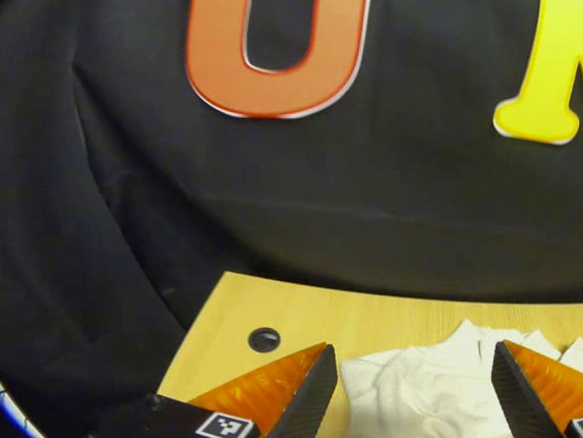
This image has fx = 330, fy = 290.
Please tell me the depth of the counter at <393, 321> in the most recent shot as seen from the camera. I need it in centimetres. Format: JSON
{"result_cm": 44.9}
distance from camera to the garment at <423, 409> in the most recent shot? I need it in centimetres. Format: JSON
{"result_cm": 30.4}
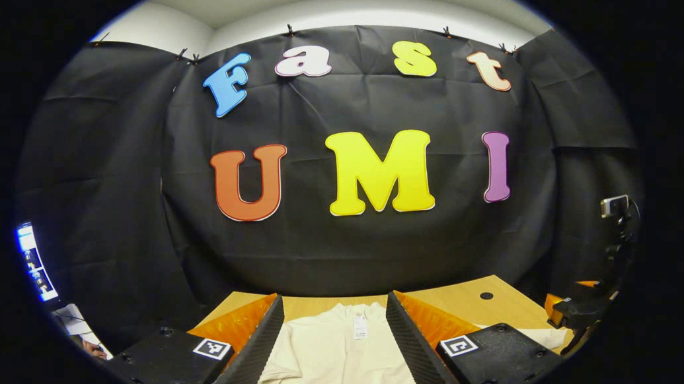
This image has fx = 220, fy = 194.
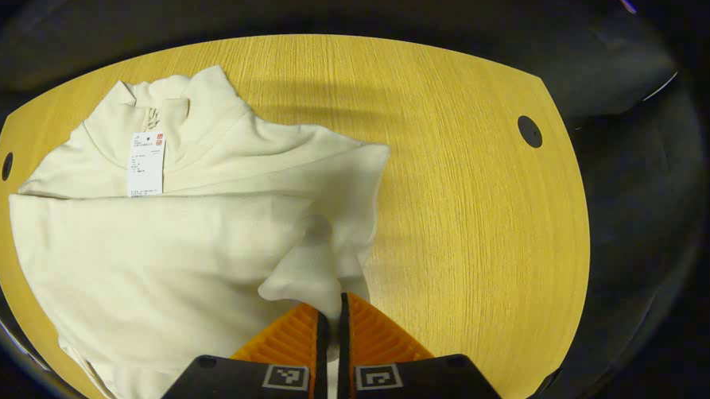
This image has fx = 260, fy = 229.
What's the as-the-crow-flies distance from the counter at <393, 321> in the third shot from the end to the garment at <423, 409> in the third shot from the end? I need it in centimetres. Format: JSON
{"result_cm": 16.9}
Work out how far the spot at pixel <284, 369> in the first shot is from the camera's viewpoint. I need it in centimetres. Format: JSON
{"result_cm": 12.3}
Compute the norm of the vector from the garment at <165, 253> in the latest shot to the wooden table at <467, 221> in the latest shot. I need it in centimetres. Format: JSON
{"result_cm": 28.2}
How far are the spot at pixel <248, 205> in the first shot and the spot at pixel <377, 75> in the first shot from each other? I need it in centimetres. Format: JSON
{"result_cm": 26.2}
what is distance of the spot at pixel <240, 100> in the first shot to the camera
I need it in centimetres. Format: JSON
{"result_cm": 38.8}
